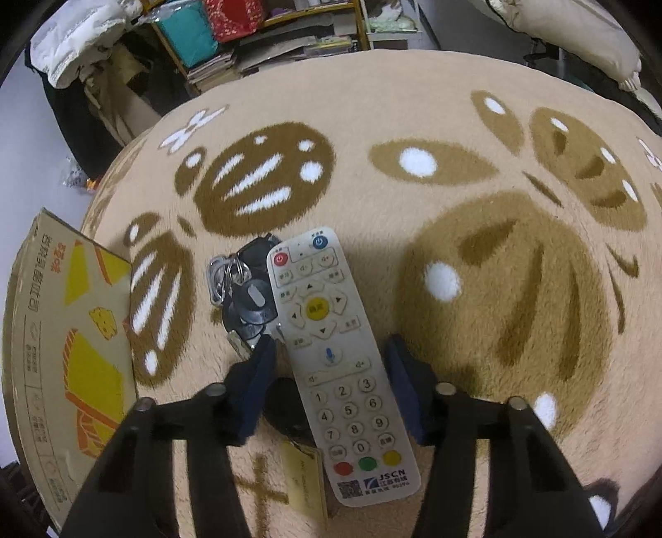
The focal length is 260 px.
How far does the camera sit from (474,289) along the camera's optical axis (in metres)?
0.123

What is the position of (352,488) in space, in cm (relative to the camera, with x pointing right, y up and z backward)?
(1.0, -10.1, -8.9)

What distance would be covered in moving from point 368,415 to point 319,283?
2.65 inches

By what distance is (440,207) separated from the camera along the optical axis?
0.142m

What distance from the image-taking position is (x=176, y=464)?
0.116 metres

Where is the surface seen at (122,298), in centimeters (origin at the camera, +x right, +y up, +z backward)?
(-17.7, -2.0, -16.2)

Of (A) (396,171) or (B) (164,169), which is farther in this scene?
(B) (164,169)

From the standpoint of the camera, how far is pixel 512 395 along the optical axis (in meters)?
0.097

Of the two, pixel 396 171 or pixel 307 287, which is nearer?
pixel 307 287

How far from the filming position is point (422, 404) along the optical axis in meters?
0.071

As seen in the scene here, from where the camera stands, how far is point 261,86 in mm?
250

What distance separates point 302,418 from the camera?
115 millimetres

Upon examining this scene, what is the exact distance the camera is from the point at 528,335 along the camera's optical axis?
10.6cm

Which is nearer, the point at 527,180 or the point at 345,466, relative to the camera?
the point at 345,466

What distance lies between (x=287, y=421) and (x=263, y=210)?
13.4 centimetres

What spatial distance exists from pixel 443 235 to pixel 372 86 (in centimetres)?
18.0

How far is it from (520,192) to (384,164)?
0.099m
